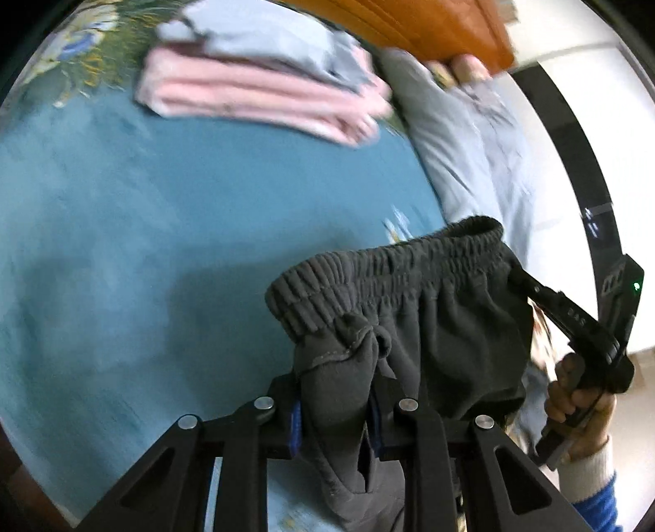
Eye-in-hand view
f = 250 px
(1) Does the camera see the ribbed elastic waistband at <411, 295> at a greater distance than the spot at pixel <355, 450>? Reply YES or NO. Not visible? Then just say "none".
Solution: YES
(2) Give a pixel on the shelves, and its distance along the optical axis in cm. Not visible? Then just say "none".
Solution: none
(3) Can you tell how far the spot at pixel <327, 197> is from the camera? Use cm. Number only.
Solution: 28.3
